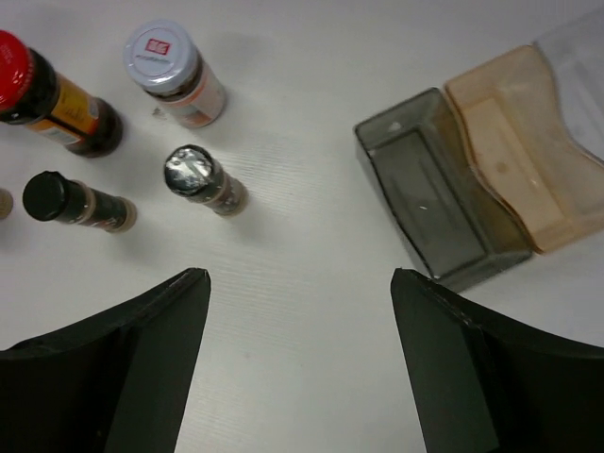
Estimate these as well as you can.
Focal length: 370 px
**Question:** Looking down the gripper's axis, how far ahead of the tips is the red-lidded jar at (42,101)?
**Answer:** 193 mm

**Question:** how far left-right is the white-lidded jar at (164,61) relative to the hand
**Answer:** Left: 114 mm

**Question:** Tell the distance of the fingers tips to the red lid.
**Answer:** 295 mm

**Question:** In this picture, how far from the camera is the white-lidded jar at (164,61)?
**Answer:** 308 mm

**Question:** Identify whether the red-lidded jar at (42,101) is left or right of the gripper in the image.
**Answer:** Left

